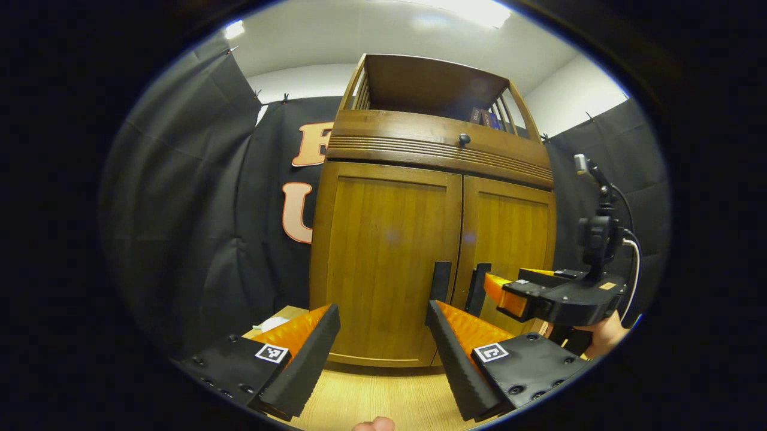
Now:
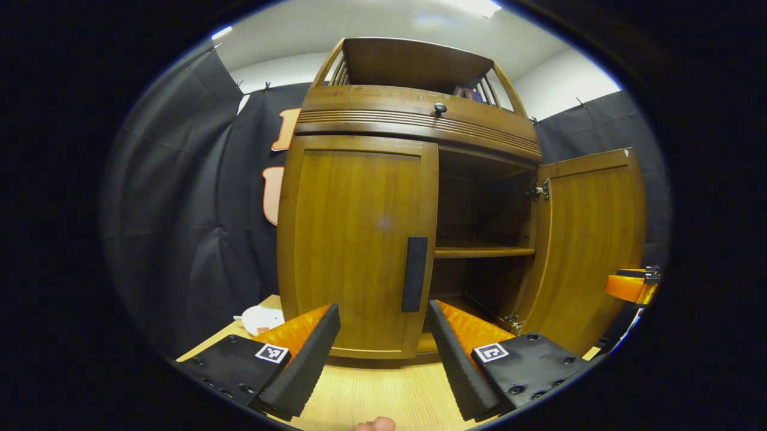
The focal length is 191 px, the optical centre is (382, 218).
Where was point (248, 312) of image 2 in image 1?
[267, 322]
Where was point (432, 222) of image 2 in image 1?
[455, 248]
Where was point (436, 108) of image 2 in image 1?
[460, 138]
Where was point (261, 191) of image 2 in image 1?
[280, 205]
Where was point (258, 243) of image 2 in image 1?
[275, 256]
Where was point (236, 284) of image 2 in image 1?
[251, 293]
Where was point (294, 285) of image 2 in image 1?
[324, 302]
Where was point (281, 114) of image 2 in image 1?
[301, 128]
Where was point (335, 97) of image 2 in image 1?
[365, 123]
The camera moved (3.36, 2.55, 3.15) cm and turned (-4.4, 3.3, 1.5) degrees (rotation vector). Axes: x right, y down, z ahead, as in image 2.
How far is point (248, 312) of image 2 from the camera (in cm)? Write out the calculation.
In image 1: (267, 322)
Lens distortion: too large to triangulate
Depth by eye ~ 40.6 cm
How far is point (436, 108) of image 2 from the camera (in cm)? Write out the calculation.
In image 1: (460, 138)
Lens distortion: too large to triangulate
Depth by eye ~ 30.6 cm
